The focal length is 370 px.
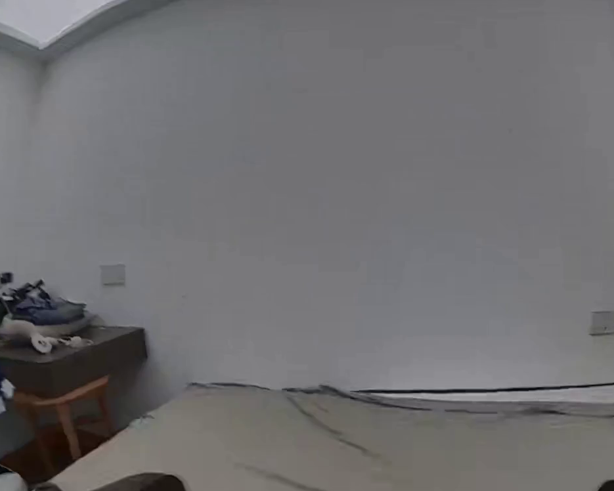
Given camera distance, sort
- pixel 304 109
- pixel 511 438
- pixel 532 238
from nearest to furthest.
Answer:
pixel 511 438 < pixel 532 238 < pixel 304 109

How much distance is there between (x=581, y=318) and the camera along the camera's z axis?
112.2 centimetres

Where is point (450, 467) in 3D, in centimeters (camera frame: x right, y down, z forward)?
(33.4, 54.0, 74.8)

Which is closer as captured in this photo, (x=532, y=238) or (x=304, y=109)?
(x=532, y=238)

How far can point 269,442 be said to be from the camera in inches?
38.65

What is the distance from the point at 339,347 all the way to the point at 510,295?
2.232ft

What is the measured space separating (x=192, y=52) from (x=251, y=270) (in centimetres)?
105.6

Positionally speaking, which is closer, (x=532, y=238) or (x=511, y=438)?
(x=511, y=438)

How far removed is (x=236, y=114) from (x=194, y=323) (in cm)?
89.5

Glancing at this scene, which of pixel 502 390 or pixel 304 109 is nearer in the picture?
pixel 502 390

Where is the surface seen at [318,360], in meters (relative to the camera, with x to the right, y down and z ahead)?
(0.036, 0.449, 1.420)

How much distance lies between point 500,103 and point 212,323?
4.747 ft

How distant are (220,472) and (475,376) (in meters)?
0.97

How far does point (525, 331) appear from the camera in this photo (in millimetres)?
1189

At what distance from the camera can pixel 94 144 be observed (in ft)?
5.77

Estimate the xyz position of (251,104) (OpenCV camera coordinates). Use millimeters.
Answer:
(-244, -584, 1497)

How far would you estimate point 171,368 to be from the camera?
1625 mm

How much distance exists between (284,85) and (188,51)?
0.56 m

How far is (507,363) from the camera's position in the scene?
1.21 metres

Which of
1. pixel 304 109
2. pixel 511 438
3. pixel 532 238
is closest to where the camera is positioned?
pixel 511 438

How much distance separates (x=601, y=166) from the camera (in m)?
1.10

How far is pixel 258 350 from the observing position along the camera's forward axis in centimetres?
149.3

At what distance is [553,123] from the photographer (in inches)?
45.56
